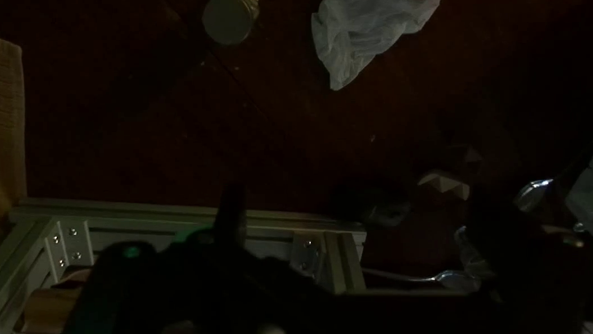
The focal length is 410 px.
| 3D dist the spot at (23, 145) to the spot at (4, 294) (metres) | 0.184 |
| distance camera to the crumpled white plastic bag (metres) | 0.438 |
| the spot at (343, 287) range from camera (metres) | 0.481 |
